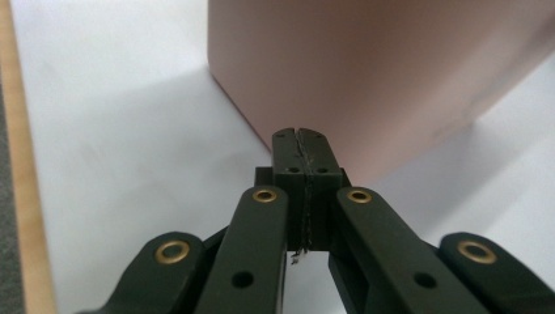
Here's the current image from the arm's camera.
range the surface at (338, 266) to the surface at (549, 158) (inches): 11
the surface at (534, 134) distance from the surface at (214, 62) (inches): 11
the surface at (338, 266) range from camera (inches): 3
the surface at (534, 134) depth value (inches): 10
greater camera distance (the surface at (181, 30), the surface at (32, 272)): surface at (181, 30)
sensor-to-surface at (214, 62) distance (inches): 8
camera-to-surface at (541, 101) distance (inches): 12
camera depth of the surface at (549, 158) (inches): 9
